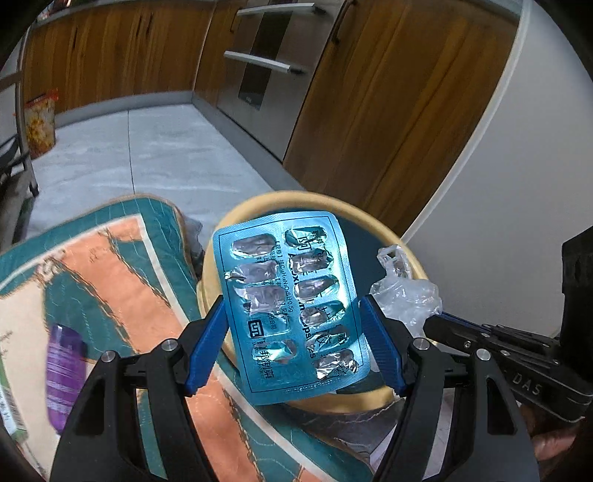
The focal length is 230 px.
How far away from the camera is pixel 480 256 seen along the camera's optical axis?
23.4 cm

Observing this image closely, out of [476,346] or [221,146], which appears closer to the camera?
[476,346]

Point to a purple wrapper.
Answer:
[63,371]

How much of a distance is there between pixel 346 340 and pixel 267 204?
0.192 m

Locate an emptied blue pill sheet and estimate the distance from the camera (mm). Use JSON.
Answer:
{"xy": [291, 300], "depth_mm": 105}

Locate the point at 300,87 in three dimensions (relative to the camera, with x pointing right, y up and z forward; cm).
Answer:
(1.8, 43.3, 52.7)

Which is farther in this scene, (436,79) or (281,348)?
(436,79)

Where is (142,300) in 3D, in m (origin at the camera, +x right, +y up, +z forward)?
(-0.131, -0.050, 0.161)

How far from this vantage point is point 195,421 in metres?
0.113

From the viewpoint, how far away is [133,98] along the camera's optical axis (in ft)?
2.982

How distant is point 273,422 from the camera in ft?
0.422

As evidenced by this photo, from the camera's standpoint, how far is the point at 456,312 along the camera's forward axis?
0.910 ft

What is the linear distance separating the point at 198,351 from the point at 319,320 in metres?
0.058

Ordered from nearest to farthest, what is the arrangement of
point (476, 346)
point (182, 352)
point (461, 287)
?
1. point (182, 352)
2. point (476, 346)
3. point (461, 287)

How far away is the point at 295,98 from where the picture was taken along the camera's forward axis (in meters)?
0.552

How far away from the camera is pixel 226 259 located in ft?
0.361

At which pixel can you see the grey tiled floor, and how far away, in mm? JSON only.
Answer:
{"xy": [156, 156], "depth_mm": 705}

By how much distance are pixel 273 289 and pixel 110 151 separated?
100.3 cm

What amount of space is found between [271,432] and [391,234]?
0.900 feet

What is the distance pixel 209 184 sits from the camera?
2.234ft
